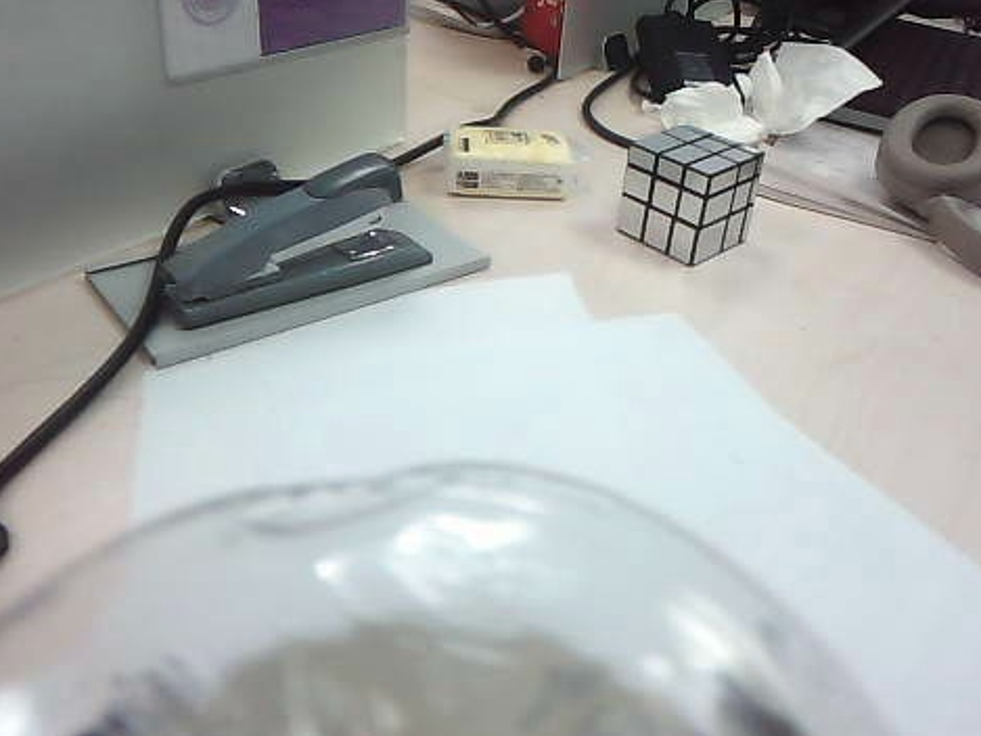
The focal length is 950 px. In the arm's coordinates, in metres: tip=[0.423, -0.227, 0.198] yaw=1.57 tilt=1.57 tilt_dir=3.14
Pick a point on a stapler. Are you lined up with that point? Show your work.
Stapler: pixel (314, 239)
Going straight down, the gripper lands: below the image
Offset right in the image ≈ -0.104 m
Offset up in the image ≈ 0.351 m
Image right, in the arm's axes = (cos(yaw), sin(yaw)) = (cos(1.57), sin(1.57)) = (0.001, 1.000)
Image up, in the arm's axes = (-sin(yaw), cos(yaw)) = (-1.000, 0.001)
Move = offset right × image right + offset up × image up = -0.104 × (0.001, 1.000) + 0.351 × (-1.000, 0.001) = (-0.351, -0.104) m
New position = tip + move = (0.423, -0.227) + (-0.351, -0.104) = (0.072, -0.331) m
Distance to move = √((-0.351)² + (-0.104)²) = 0.366 m
Lined up (within 0.02 m)? 0.366 ≥ 0.02, so no
